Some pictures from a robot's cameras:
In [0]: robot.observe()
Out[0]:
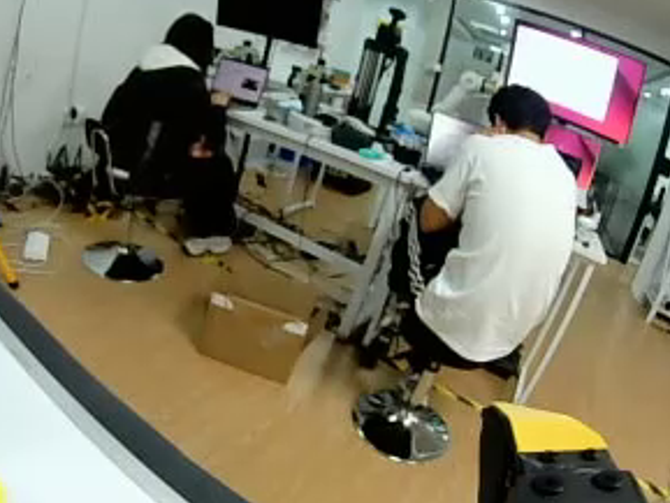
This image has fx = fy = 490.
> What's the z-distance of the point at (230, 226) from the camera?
2.47 meters
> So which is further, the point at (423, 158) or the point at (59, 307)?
the point at (423, 158)
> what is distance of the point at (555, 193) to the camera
1.23 meters
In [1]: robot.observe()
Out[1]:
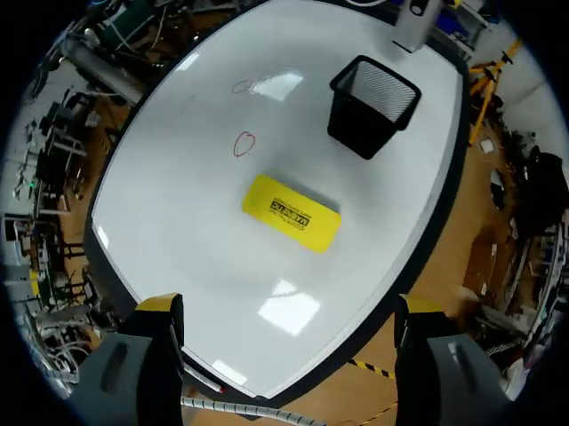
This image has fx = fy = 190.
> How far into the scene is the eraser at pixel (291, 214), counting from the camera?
0.20 meters
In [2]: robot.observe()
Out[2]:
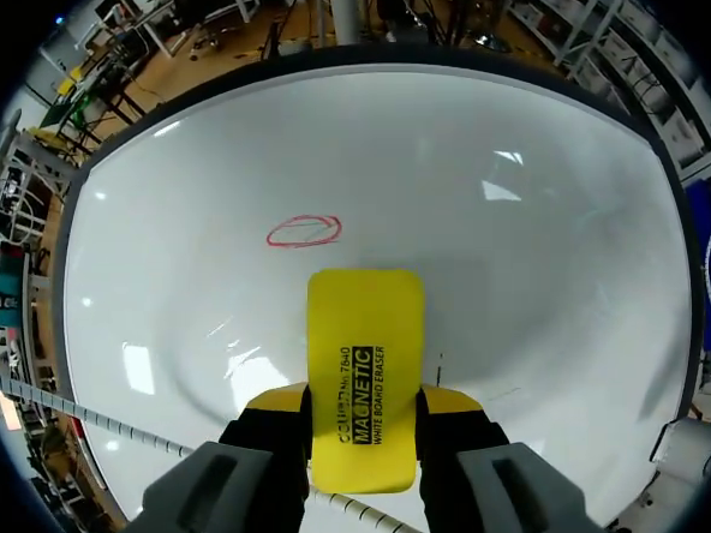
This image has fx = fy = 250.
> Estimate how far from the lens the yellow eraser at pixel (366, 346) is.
0.09 meters
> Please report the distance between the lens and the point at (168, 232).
0.15 meters
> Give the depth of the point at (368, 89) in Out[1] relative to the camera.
0.17 meters
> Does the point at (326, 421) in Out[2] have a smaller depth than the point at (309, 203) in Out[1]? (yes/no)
yes
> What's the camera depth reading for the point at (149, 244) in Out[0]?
2.30 meters
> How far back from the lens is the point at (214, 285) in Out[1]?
0.24 meters
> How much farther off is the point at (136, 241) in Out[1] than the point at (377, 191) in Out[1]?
0.03 meters
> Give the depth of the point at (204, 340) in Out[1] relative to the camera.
0.24 meters
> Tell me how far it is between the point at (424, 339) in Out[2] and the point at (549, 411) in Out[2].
0.11 meters
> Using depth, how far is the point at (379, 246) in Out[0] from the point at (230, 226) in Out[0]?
0.89 meters
